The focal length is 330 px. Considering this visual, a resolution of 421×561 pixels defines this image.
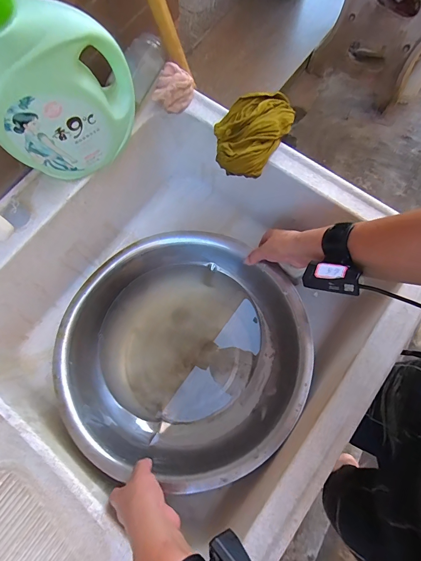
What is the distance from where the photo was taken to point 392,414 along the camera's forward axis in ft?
1.641

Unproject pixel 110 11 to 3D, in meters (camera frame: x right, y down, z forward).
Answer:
(-0.148, -0.399, 0.484)

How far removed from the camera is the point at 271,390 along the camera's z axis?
56.4 centimetres

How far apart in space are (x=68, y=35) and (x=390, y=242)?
41.3cm

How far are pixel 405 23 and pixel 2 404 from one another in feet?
5.389

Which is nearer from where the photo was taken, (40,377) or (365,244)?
(365,244)

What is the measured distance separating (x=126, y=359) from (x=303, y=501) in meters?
0.383

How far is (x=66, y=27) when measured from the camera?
34.7cm

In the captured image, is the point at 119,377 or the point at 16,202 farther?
the point at 119,377

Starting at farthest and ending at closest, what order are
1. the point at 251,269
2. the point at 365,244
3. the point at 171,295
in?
1. the point at 171,295
2. the point at 251,269
3. the point at 365,244

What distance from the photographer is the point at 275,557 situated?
37.1 cm

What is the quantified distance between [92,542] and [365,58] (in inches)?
78.86

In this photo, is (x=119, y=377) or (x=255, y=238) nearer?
(x=119, y=377)

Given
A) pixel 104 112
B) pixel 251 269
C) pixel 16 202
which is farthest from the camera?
pixel 251 269

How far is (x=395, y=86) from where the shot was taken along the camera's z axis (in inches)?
54.05

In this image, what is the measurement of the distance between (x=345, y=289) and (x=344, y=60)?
1480mm

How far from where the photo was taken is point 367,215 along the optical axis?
0.498 metres

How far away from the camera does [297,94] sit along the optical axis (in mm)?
1424

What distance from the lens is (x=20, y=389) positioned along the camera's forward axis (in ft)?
1.851

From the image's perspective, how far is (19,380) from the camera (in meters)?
0.588

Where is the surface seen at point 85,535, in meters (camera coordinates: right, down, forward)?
(-0.167, 0.342, 0.438)

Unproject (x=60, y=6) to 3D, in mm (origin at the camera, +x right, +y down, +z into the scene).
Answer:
(-158, -290, 344)

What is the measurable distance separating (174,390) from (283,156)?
1.502ft
